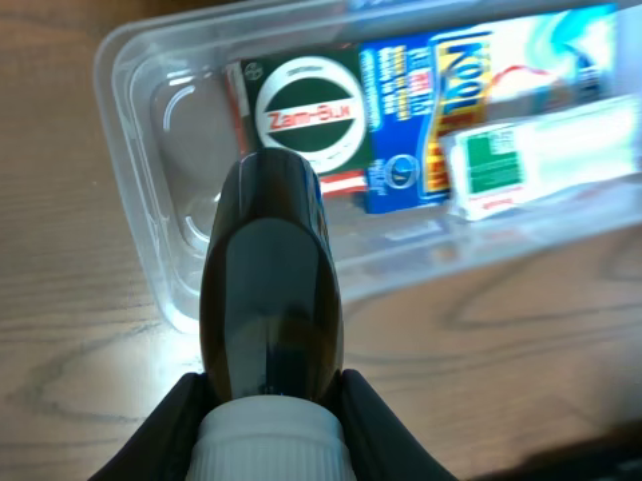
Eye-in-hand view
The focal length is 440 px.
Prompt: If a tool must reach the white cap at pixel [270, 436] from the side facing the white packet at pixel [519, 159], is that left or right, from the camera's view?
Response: right

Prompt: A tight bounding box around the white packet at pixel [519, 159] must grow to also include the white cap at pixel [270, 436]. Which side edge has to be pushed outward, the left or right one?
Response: left

